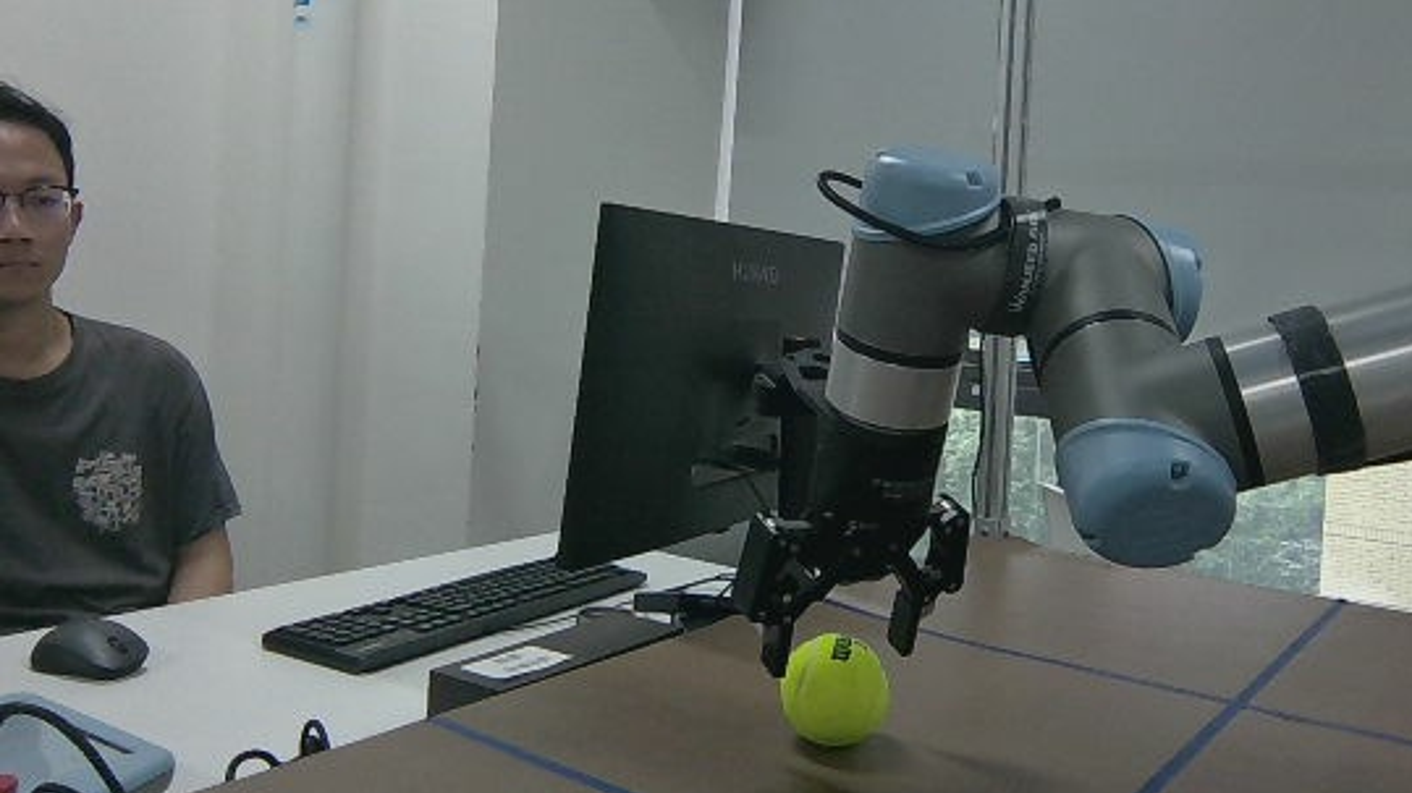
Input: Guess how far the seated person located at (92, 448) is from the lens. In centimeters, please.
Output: 150.3 cm
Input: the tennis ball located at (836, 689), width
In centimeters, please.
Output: 6.9 cm
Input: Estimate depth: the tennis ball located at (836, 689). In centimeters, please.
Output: 74.3 cm
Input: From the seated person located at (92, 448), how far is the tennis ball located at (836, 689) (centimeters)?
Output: 119.7 cm
